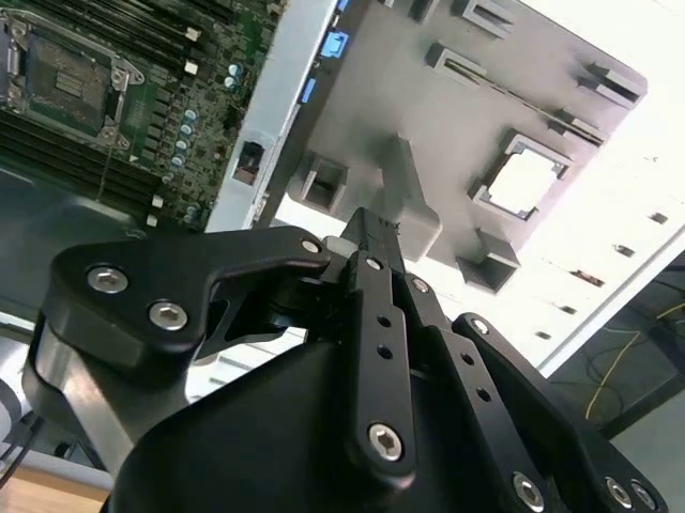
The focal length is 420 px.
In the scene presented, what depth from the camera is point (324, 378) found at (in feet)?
0.263

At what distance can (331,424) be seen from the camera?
0.069 meters

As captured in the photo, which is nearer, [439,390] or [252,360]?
[439,390]

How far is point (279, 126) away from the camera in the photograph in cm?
17.9

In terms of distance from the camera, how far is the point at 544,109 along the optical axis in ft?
1.066

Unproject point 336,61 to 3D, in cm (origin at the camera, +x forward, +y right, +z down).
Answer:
(31.1, -0.3, -14.2)

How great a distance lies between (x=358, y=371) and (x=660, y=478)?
207.4 centimetres

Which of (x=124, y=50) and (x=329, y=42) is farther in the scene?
(x=124, y=50)

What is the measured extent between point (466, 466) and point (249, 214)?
0.525 ft

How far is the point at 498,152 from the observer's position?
0.345 m

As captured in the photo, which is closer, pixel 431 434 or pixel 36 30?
pixel 431 434

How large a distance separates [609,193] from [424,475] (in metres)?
0.383

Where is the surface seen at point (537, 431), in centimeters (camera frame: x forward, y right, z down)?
(9.5, 4.5, 4.0)

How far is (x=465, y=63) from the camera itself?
29.2 centimetres

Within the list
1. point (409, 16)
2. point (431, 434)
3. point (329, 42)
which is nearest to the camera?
point (431, 434)

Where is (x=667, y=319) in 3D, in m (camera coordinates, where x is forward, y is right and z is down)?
(1.425, 1.111, 0.221)

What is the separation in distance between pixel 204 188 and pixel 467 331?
298mm

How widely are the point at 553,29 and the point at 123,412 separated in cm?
35.1

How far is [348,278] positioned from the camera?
0.111 metres

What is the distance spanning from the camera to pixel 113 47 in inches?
11.93

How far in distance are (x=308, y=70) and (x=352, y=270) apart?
9.6 centimetres

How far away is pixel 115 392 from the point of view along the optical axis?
6.6 cm

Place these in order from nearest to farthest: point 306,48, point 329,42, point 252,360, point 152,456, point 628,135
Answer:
point 152,456 < point 306,48 < point 329,42 < point 628,135 < point 252,360
